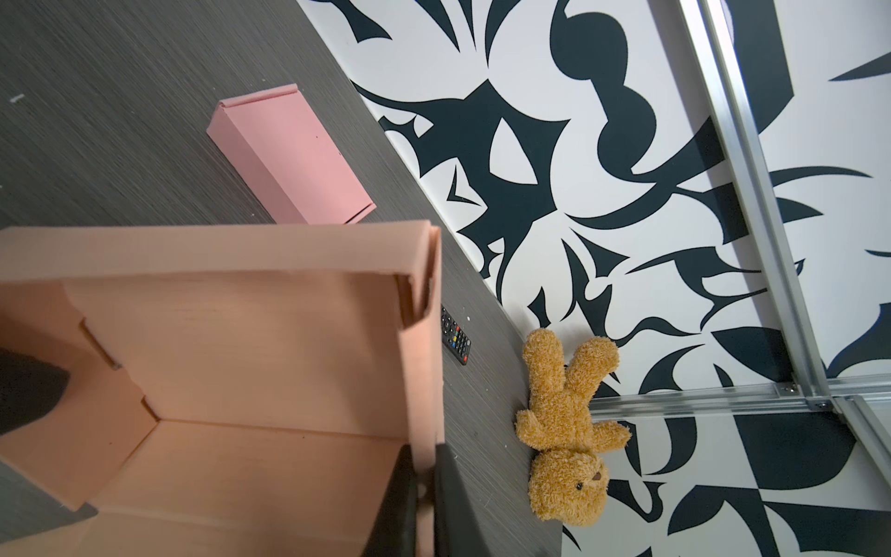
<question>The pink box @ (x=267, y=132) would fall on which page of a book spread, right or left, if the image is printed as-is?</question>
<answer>left</answer>
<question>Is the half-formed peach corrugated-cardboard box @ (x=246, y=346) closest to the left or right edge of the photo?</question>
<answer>left</answer>
